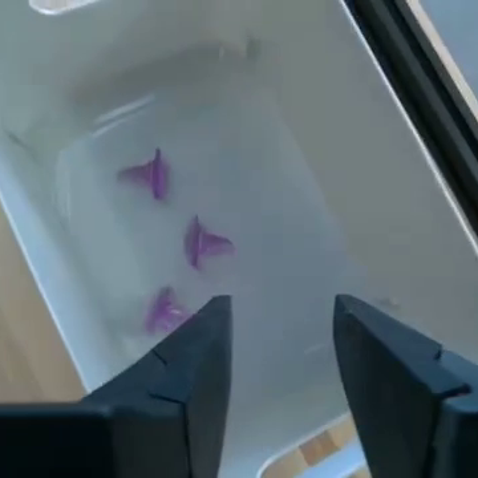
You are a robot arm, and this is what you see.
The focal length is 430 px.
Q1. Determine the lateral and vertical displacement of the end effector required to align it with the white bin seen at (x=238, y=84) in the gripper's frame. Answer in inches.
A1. It's 0.6 inches left and 2.1 inches up.

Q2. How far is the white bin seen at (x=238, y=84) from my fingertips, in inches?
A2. I'd put it at 6.0 inches.

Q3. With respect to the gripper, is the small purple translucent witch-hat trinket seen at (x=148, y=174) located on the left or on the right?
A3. The answer is left.

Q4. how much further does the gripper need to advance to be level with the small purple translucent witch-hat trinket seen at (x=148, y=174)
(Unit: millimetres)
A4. 113 millimetres forward.

